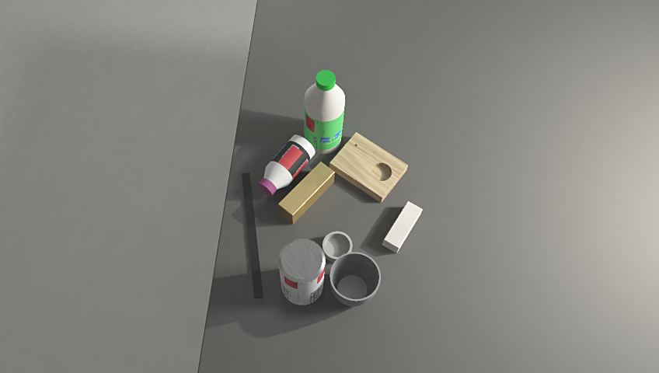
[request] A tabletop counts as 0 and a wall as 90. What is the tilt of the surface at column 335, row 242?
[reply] 0 deg.
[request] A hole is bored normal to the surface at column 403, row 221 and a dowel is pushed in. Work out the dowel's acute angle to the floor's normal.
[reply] 0 deg.
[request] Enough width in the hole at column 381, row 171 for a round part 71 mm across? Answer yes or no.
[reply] No.
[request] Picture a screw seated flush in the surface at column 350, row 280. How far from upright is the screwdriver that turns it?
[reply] 0 deg.
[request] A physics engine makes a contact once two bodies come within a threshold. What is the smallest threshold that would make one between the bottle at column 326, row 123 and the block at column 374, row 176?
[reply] 13 mm.
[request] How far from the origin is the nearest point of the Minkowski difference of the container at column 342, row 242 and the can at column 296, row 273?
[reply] 26 mm.
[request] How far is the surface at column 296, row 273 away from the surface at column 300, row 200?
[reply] 174 mm.
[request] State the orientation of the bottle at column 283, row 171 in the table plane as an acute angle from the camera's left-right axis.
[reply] 55 deg.
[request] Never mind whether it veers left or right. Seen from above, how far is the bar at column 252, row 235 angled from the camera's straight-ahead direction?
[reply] 13 deg.
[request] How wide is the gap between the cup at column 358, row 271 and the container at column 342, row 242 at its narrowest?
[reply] 15 mm.
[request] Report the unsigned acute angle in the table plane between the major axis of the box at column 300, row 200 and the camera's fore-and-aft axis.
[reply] 36 deg.
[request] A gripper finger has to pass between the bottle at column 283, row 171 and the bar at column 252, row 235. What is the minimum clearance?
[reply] 19 mm.
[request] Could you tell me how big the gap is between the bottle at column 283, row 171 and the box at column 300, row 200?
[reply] 17 mm.
